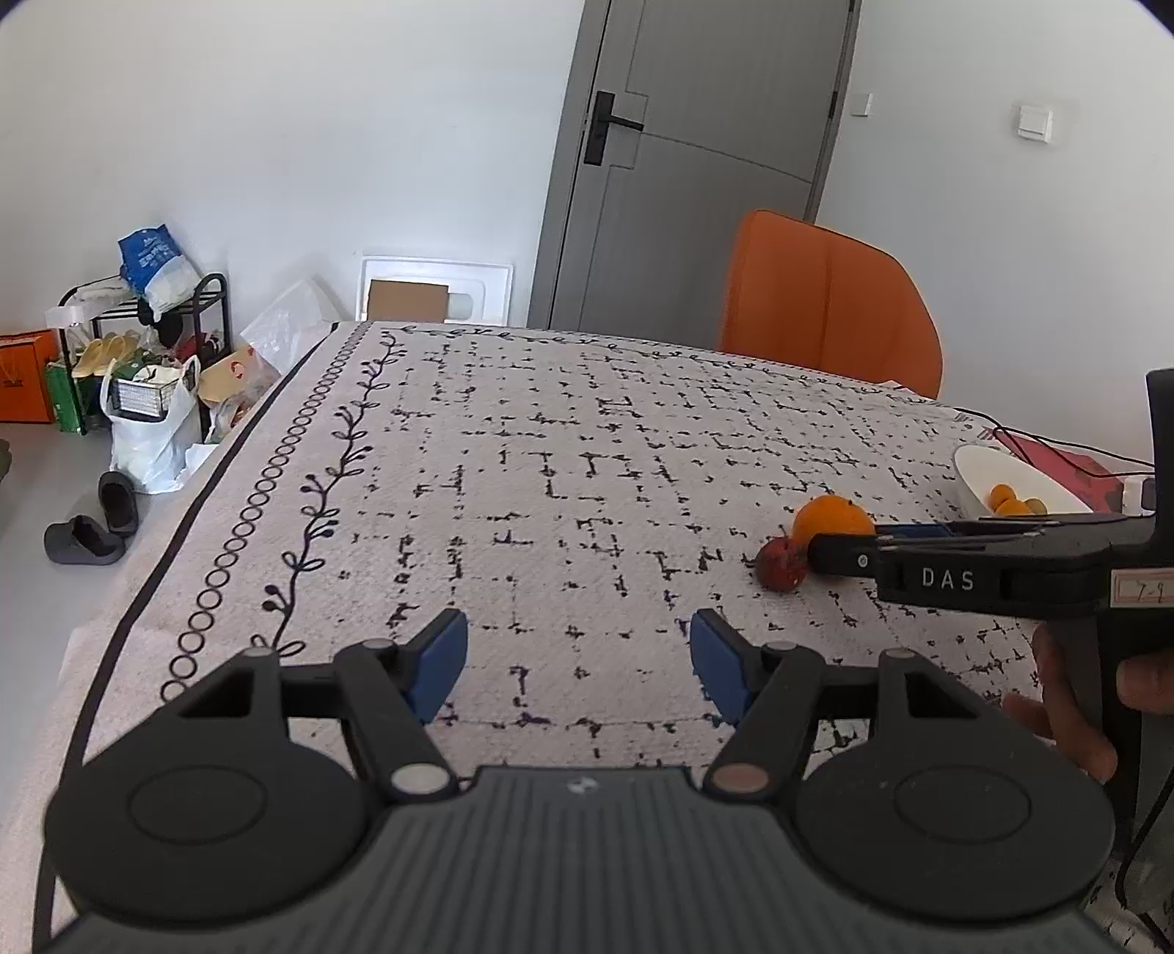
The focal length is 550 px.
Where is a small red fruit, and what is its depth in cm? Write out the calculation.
Position in the image: (780, 564)
Edge pixels: (761, 585), (798, 548)
Size in pixels = √((798 - 761)² + (585 - 548)²) = 52 px
Physical size ≈ 2.4 cm
Depth = focal length · physical size / size in pixels = 550 · 2.4 / 52 = 25.4 cm
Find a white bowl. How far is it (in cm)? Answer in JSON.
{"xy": [980, 468], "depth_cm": 35.5}
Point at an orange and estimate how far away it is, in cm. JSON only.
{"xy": [825, 514], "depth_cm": 24.5}
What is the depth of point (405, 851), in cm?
4.5
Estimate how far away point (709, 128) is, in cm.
138.1
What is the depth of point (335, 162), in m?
1.281
